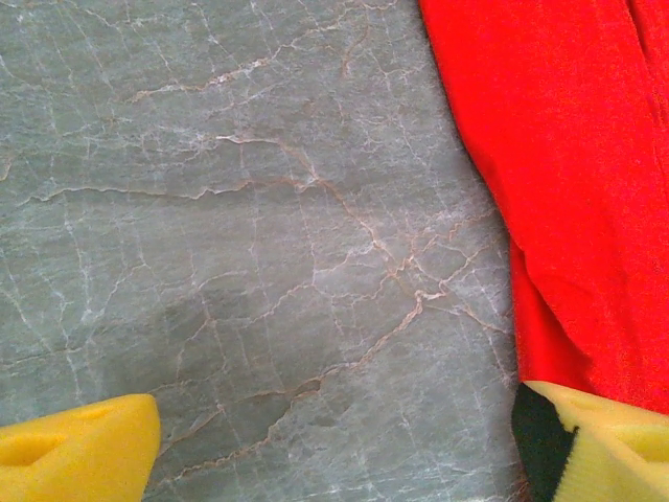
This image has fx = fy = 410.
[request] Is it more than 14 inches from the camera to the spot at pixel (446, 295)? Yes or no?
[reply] no
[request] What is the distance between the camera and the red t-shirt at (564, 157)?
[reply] Looks like 19.1 centimetres.
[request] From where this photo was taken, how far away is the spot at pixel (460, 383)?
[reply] The depth is 17.1 centimetres.
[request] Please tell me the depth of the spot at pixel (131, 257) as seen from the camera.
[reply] About 14.4 centimetres from the camera.
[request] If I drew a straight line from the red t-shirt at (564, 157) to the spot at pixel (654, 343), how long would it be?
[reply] About 9.3 centimetres.
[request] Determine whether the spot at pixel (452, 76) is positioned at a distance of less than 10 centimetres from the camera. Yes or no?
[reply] no
